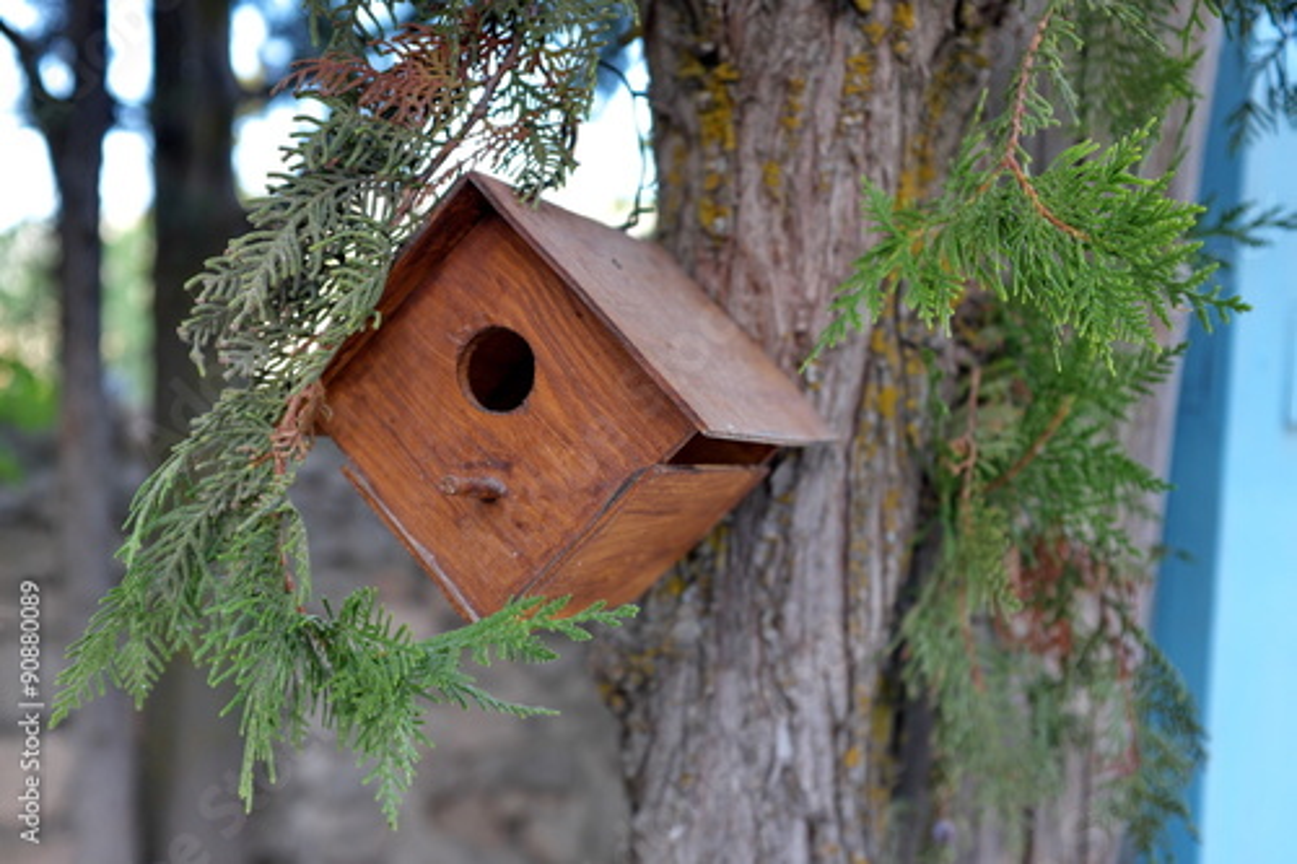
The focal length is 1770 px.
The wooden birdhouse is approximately 6.8 inches in width.
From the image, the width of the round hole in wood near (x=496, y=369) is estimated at 1.4 inches.
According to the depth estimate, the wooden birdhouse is 29.7 inches from the camera.
